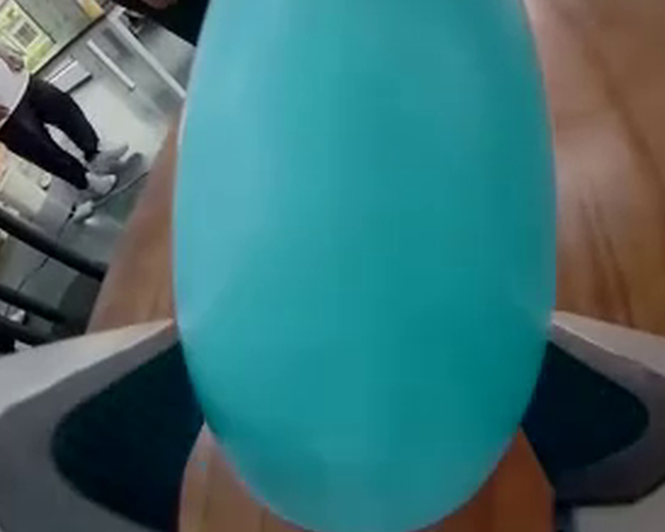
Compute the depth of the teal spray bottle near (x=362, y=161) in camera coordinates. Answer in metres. 0.043 m.
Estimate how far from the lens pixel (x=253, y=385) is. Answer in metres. 0.060 m.
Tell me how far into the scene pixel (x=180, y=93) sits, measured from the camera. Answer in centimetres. 192.9 cm.
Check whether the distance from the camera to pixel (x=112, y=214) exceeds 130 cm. Yes.
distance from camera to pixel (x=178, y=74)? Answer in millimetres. 2386 mm.
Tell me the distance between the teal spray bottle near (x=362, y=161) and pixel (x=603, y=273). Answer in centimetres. 16.3 cm.
